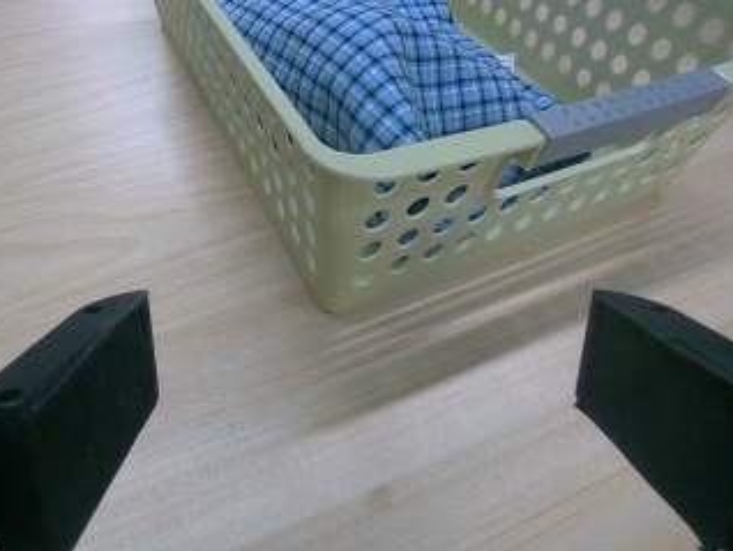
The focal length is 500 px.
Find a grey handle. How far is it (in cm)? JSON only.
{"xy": [591, 123], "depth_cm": 14.5}
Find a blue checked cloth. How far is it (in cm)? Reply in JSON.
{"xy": [390, 84], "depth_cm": 19.1}
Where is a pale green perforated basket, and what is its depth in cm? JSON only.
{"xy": [651, 63], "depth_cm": 24.1}
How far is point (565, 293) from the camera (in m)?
0.211
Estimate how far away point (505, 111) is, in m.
0.236
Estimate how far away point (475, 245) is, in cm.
20.1
